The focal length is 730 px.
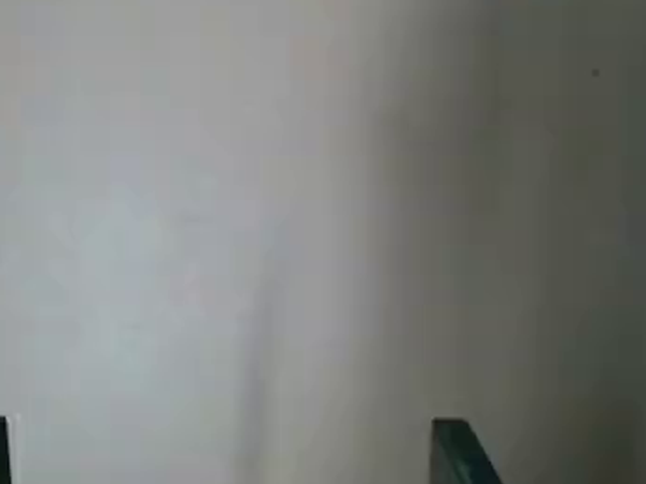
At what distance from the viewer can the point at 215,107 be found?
0.617m

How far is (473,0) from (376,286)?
261 mm

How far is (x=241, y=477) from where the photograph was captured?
0.667 metres

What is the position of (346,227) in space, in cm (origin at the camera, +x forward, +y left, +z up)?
(64.1, -1.9, 1.4)

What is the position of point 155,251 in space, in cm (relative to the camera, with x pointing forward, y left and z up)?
(63.1, 14.8, -0.8)

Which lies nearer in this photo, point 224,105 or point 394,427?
point 224,105

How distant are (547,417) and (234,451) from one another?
28.4cm

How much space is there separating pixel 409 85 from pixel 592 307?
0.257 meters

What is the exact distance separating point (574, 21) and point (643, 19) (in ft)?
0.196

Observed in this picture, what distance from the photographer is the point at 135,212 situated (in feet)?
2.051

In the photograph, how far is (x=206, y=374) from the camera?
65.1 centimetres

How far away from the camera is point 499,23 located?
24.58 inches

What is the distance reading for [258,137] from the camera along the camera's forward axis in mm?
624

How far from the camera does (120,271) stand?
0.632 meters

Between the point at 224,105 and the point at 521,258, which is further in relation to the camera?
the point at 521,258

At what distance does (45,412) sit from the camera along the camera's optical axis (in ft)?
2.114

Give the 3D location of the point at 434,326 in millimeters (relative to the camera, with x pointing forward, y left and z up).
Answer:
(660, -97, -74)

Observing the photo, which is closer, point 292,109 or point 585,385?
point 292,109

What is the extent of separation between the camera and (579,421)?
683mm

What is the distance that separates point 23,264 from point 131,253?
9.7 cm

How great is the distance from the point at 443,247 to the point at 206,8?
293 millimetres
